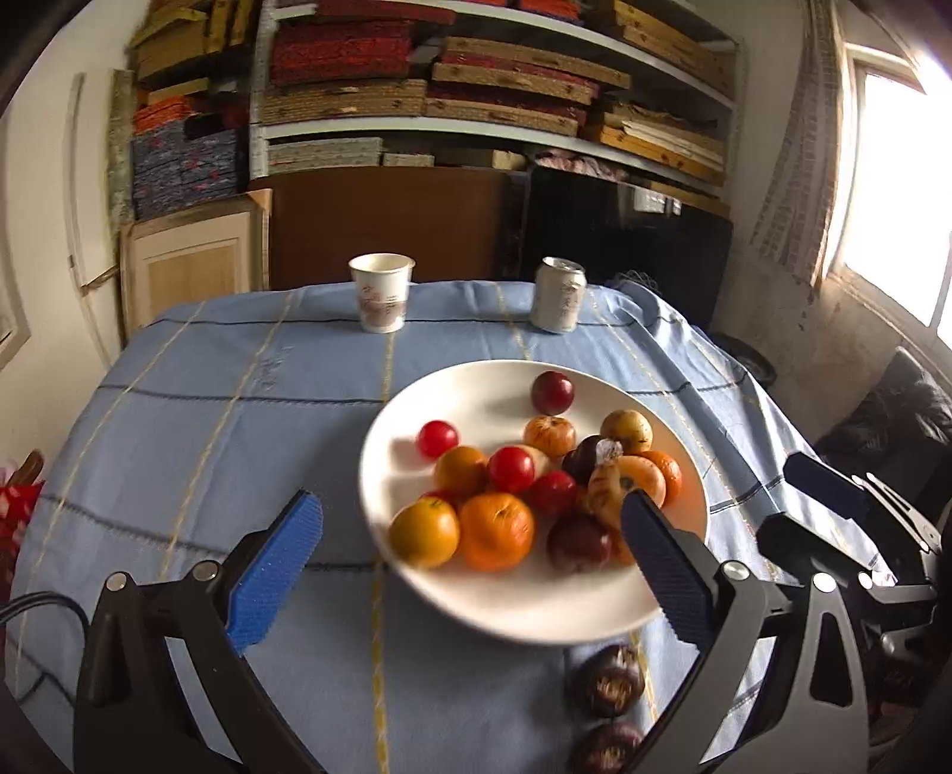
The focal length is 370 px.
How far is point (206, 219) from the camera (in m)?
0.892
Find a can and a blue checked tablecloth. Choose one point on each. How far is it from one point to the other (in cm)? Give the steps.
Can: at (558, 293), depth ≈ 43.9 cm
Blue checked tablecloth: at (209, 417), depth ≈ 28.3 cm
Offset in the image plane ≈ 38.7 cm
Depth offset = 43.9 − 28.3 = 15.6 cm
Total distance = √(offset in the image plane² + depth offset²) = √(38.7² + 15.6²) = 41.7 cm
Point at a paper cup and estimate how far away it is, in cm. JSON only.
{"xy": [381, 292], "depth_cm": 39.7}
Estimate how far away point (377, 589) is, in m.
0.194
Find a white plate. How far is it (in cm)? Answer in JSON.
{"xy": [415, 577], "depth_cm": 16.9}
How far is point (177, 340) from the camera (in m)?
0.370
